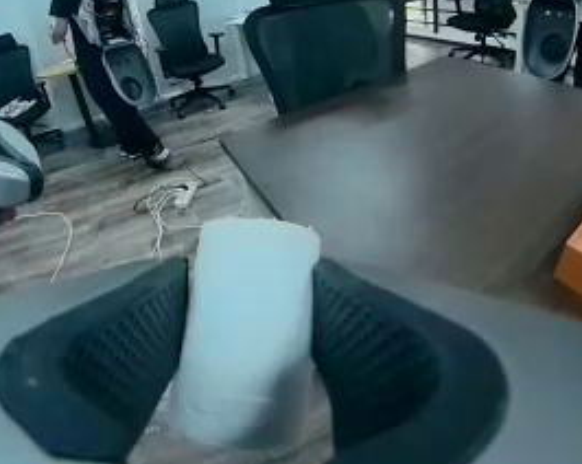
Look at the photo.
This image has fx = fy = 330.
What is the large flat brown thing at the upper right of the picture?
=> A table
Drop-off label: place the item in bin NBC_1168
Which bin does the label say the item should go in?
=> NBC_1168
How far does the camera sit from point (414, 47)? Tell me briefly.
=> Approximately 131.7 in.
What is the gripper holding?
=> A white roll, like a paper roll
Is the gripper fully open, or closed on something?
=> Closed on something
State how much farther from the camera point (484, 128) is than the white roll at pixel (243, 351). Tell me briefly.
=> Approximately 19.7 in.
